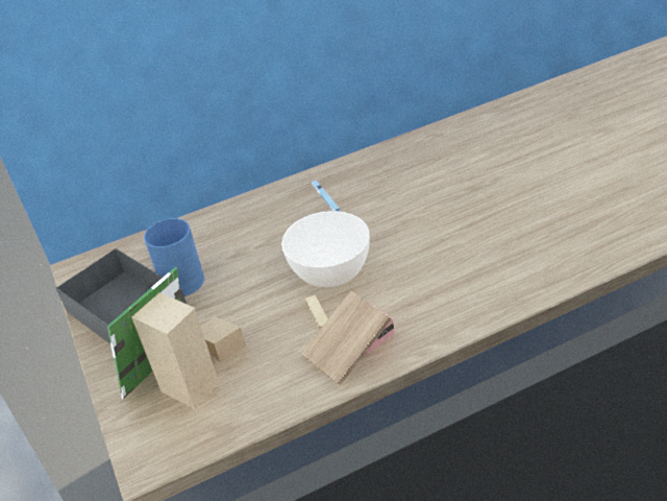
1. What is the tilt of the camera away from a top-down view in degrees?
51°
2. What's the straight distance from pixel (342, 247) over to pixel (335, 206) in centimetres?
11.5 centimeters
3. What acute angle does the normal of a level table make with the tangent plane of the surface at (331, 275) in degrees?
13°
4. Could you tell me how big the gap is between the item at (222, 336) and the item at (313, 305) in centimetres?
10.7 centimeters
